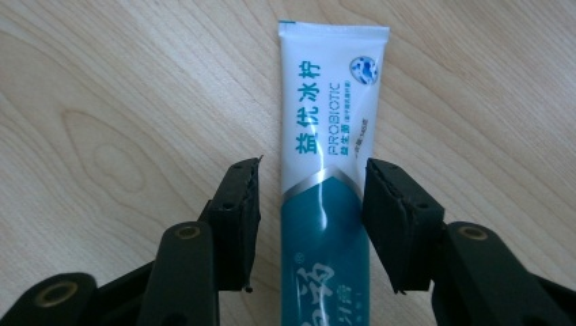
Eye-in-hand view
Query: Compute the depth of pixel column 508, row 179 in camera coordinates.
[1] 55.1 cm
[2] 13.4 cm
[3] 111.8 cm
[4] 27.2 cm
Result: 2
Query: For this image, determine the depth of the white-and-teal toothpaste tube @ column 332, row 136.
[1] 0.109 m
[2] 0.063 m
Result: 1
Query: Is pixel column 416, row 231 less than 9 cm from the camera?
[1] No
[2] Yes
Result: 2
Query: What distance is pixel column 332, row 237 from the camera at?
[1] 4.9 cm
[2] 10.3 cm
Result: 2
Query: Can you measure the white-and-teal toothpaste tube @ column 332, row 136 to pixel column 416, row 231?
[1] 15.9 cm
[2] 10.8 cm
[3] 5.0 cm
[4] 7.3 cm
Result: 3
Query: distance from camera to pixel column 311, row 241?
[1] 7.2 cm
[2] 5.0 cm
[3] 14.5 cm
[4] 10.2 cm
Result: 4
